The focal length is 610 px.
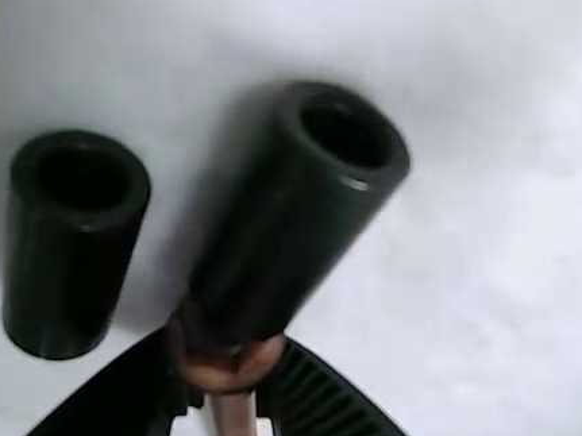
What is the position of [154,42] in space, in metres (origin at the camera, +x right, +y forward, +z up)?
(-0.016, 0.070, 0.020)

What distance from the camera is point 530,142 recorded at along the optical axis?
8.1 centimetres

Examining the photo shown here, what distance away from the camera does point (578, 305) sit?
0.343 ft

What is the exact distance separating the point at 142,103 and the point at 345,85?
0.03m

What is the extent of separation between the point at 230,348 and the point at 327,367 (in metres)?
0.02

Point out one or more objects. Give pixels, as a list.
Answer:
- tilted sleeve (299, 208)

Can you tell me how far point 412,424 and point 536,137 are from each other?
0.268ft

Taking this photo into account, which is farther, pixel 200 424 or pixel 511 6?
pixel 200 424

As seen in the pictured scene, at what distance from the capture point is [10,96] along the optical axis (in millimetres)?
76

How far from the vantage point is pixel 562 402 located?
0.13m

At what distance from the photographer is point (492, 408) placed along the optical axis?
130 millimetres

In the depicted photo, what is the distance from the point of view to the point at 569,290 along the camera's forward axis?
10.2cm

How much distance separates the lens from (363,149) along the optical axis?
79 millimetres

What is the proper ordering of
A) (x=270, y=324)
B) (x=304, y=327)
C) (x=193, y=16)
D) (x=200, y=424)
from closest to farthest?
(x=193, y=16) < (x=270, y=324) < (x=304, y=327) < (x=200, y=424)

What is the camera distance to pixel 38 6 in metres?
0.07

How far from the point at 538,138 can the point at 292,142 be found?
3.2cm

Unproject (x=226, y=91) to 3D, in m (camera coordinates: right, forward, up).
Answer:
(-0.008, 0.076, 0.016)

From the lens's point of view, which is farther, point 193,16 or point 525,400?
point 525,400
